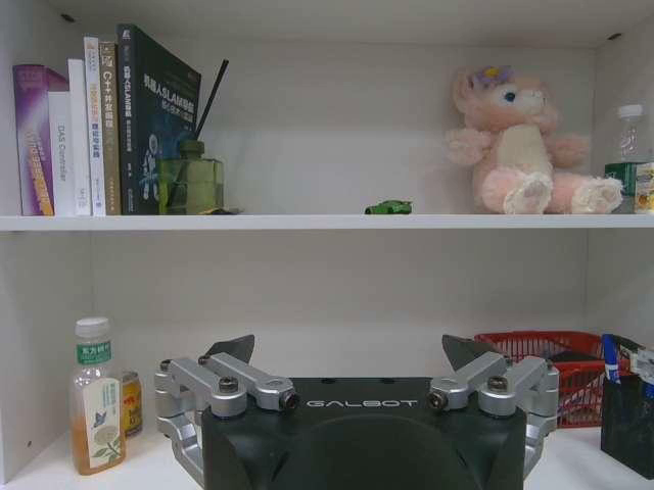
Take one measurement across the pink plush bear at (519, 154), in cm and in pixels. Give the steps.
True span ≈ 18.8 cm
Edges: (473, 190), (556, 126)
Span in the image = √((556 − 473)² + (190 − 126)²) = 105 px
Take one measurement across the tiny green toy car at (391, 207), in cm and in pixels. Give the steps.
True span ≈ 6.8 cm
Edges: (369, 207), (411, 207)
Span in the image = 411 − 369 = 42 px
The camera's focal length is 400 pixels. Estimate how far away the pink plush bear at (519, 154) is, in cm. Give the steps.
Depth = focal length × true span ÷ span in the image = 400 × 18.8 ÷ 105 = 71.6 cm
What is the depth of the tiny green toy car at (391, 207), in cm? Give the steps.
Depth = focal length × true span ÷ span in the image = 400 × 6.8 ÷ 42 = 64.8 cm
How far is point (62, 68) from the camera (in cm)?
65.1
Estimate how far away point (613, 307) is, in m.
0.743
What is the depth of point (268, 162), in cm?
75.2
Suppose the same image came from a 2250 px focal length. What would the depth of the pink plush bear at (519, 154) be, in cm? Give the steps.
Depth = focal length × true span ÷ span in the image = 2250 × 18.8 ÷ 105 = 402.9 cm
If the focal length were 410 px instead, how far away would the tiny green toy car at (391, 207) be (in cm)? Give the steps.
Depth = focal length × true span ÷ span in the image = 410 × 6.8 ÷ 42 = 66.4 cm
